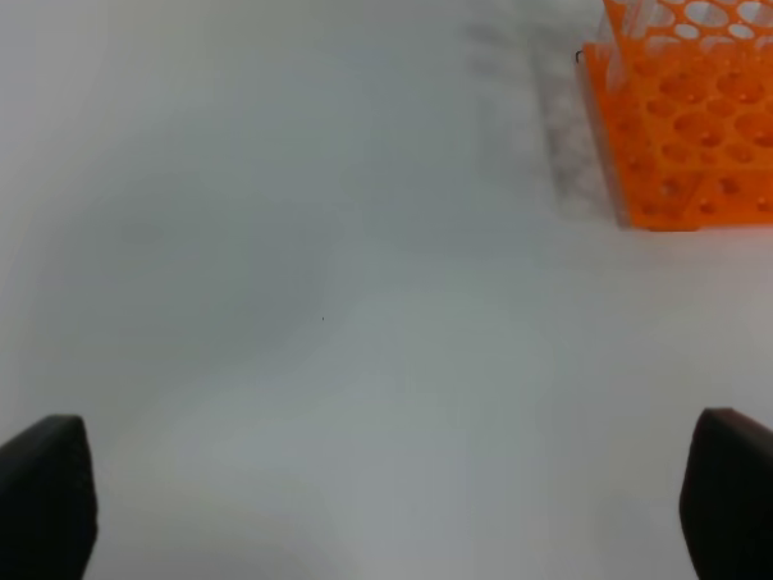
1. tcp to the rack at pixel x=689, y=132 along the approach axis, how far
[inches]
11.8 in
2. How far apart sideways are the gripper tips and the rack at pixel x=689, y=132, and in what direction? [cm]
right by 16.3 cm
